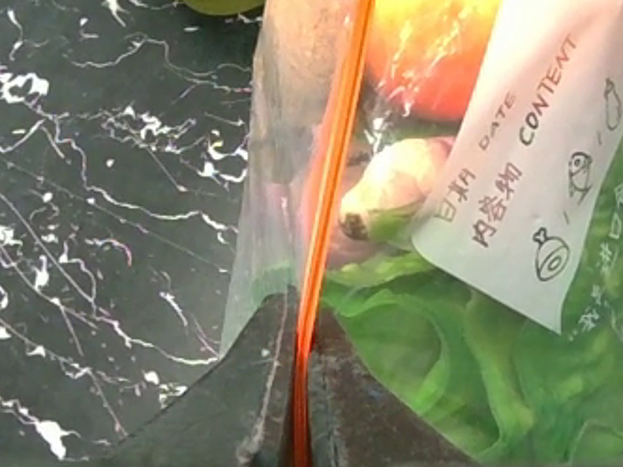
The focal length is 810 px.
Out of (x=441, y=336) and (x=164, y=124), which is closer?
(x=441, y=336)

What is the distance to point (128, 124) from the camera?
1.700ft

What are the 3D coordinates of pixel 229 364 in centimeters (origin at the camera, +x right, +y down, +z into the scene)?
(-1.1, 1.7, 10.9)

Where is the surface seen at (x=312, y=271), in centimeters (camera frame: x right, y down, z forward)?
(0.0, 0.6, 12.7)

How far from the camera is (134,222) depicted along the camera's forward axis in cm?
48.7

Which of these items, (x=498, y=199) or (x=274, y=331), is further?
(x=498, y=199)

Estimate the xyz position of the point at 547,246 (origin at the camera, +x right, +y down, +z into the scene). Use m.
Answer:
(0.049, 0.003, 0.169)

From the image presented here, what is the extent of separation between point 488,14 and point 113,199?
0.38 meters

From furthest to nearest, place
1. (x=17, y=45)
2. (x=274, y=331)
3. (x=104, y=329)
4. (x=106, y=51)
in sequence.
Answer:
(x=17, y=45), (x=106, y=51), (x=104, y=329), (x=274, y=331)

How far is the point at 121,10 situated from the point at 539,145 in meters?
0.46

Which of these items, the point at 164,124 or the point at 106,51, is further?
the point at 106,51

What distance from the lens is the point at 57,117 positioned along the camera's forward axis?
54.6 centimetres

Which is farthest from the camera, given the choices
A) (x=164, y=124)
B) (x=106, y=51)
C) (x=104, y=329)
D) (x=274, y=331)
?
(x=106, y=51)

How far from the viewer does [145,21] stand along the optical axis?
0.55 m

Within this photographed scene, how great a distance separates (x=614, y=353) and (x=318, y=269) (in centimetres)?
10.5

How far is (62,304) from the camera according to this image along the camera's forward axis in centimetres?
48.6

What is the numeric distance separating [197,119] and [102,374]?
0.531 feet

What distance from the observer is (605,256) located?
18.7 centimetres

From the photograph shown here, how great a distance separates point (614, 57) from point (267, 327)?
0.10 meters

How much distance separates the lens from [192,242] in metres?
0.47

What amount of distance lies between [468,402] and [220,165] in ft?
1.09

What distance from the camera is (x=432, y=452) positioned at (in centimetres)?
8.3

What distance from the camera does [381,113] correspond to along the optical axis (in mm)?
154
